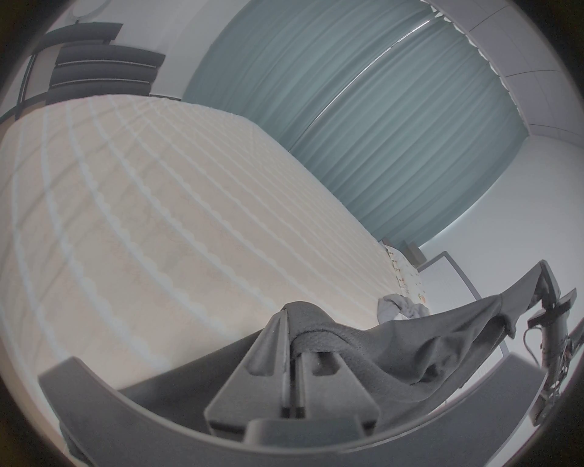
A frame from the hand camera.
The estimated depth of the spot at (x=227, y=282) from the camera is 22.1 cm.
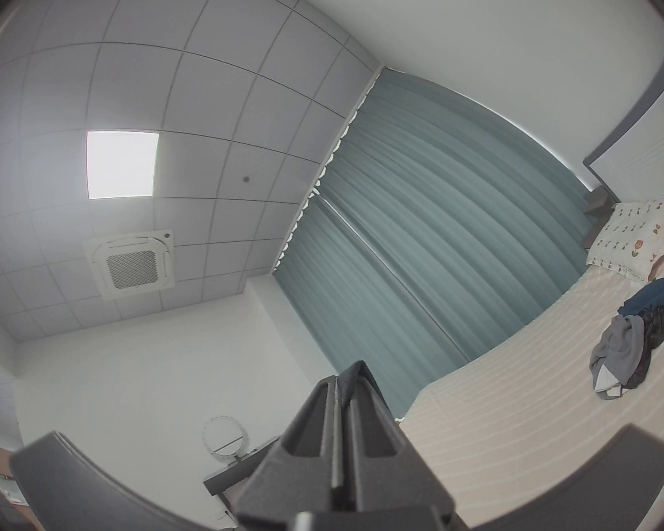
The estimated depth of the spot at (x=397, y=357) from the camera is 211.3 cm.
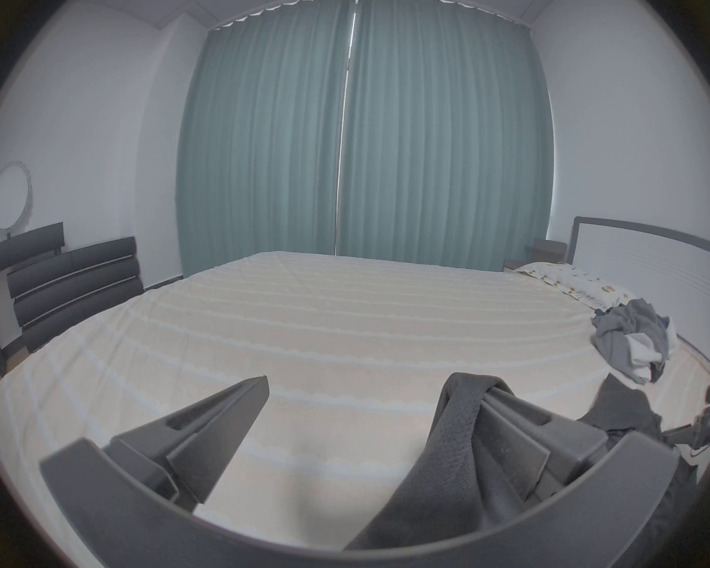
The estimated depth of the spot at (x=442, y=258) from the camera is 138.1 cm.
